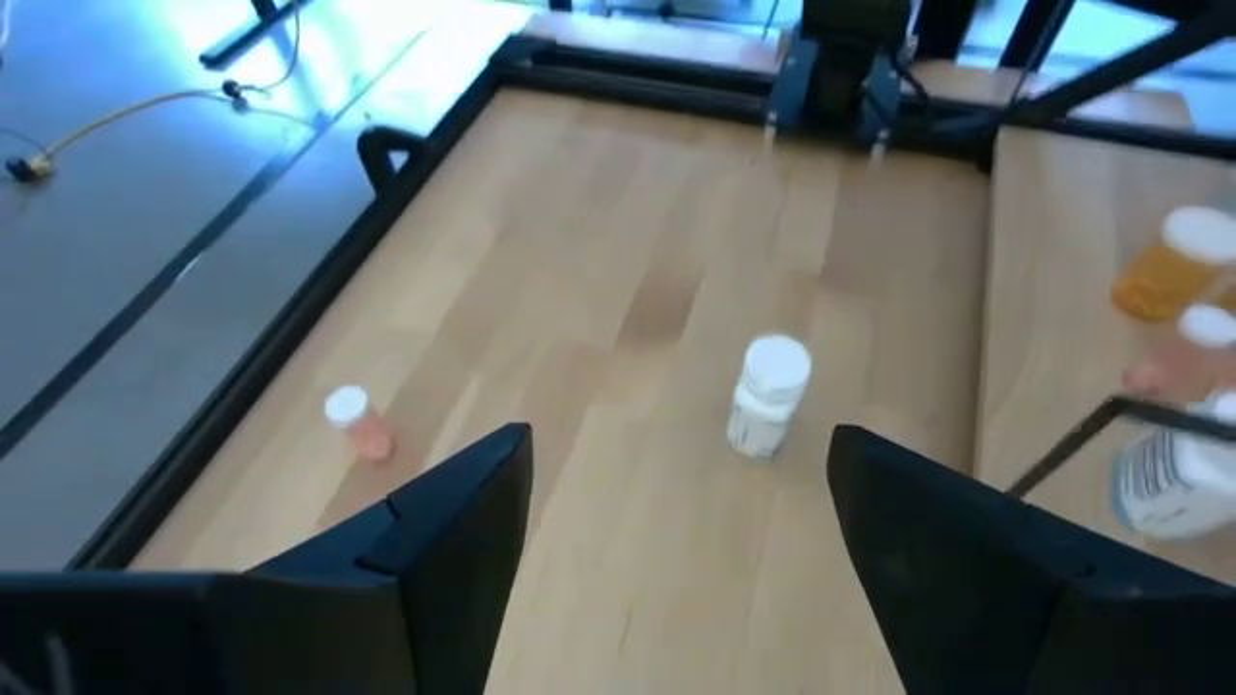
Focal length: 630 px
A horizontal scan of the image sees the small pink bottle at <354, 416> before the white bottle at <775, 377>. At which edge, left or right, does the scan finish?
Right
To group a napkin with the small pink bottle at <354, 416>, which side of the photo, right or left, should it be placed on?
Left
